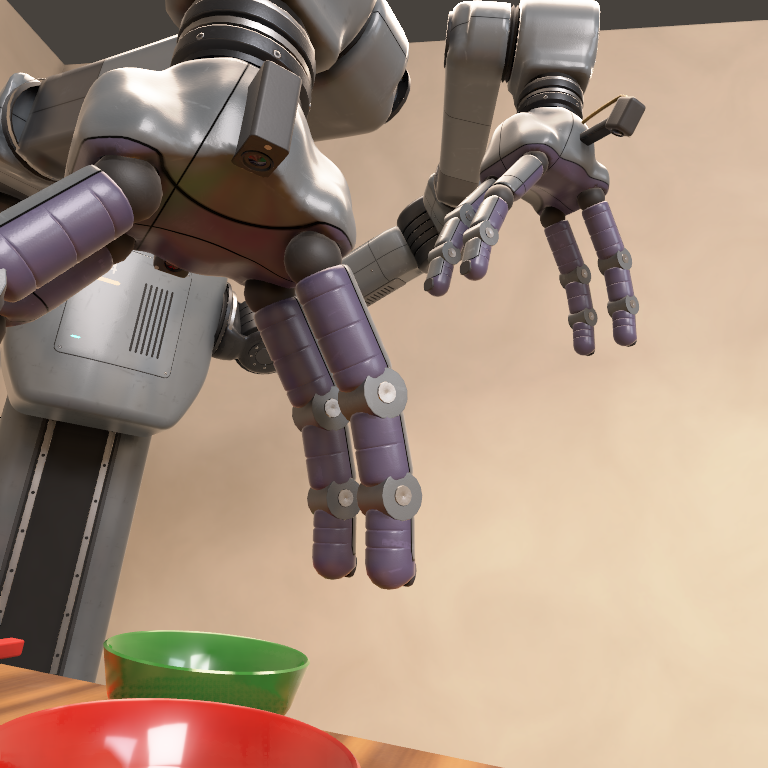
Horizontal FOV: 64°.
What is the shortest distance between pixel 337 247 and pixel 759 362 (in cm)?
173.5

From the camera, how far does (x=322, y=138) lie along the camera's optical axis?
0.37 metres

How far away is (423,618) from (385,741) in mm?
315

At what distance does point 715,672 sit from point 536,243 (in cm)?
123.9

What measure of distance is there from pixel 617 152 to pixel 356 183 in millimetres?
839

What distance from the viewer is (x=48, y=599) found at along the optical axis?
3.151 ft

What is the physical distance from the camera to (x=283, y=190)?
22.6cm

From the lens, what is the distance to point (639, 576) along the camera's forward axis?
1551 mm

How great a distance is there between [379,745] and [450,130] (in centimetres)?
59.8

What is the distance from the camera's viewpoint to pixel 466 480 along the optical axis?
1708 mm

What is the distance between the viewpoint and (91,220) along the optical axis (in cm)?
19.0

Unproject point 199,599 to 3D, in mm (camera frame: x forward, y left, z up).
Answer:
(1767, 536, -626)

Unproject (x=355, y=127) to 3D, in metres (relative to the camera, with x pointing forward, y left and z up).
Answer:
(0.350, 0.016, 0.148)

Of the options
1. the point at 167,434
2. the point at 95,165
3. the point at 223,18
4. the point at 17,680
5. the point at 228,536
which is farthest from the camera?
the point at 167,434

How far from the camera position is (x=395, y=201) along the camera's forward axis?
201.0cm

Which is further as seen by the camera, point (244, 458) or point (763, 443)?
point (244, 458)

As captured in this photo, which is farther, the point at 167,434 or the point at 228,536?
the point at 167,434

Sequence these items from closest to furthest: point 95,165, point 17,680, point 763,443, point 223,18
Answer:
point 95,165, point 223,18, point 17,680, point 763,443

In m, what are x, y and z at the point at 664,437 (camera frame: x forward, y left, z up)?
(1.633, -0.753, -0.144)

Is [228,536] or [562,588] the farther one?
[228,536]

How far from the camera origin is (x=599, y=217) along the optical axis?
53.0 centimetres

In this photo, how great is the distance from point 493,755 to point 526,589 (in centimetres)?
40.4

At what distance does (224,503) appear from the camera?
1835mm
